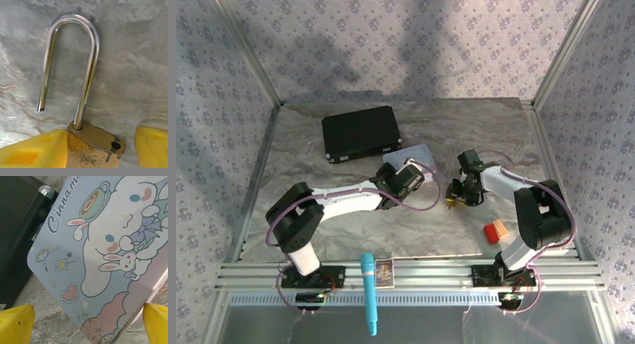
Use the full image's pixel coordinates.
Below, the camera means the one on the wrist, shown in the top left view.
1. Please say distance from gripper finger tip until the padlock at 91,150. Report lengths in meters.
0.008 m
